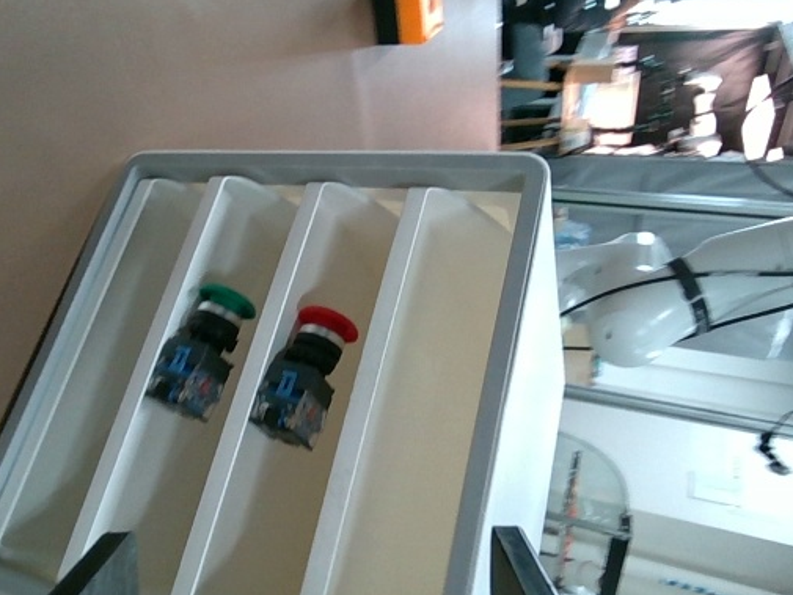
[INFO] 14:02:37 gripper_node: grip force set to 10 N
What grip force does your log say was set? The log says the grip force was set to 10 N.
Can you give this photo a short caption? Two push buttons in a divided tray
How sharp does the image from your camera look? Somewhat soft and grainy
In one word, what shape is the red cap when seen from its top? Round
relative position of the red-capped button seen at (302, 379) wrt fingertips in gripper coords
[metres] left by 0.019 m, then up by 0.012 m, then forward by 0.173 m
